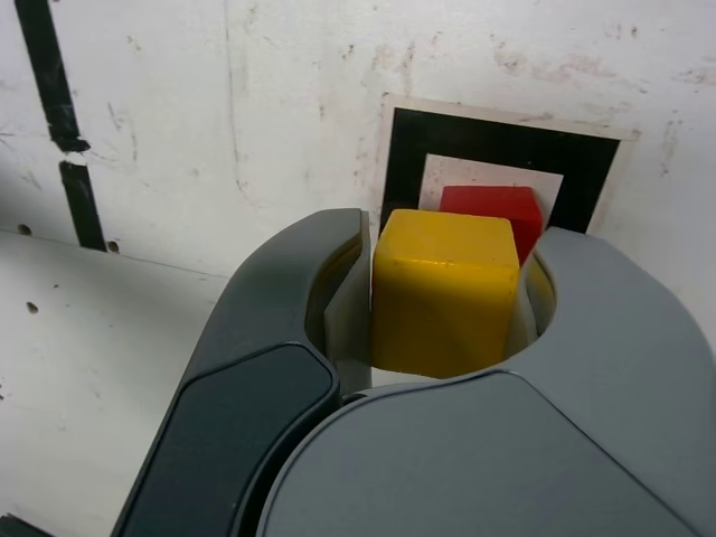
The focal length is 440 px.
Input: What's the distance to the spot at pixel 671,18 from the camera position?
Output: About 15.6 centimetres.
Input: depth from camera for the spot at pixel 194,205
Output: About 24.3 centimetres.
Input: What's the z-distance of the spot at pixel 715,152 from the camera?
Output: About 17.3 centimetres.
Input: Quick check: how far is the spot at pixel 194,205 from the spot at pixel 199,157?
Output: About 2.9 centimetres.
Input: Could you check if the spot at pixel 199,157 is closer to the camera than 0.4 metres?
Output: Yes.
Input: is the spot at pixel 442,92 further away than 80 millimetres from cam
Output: Yes.
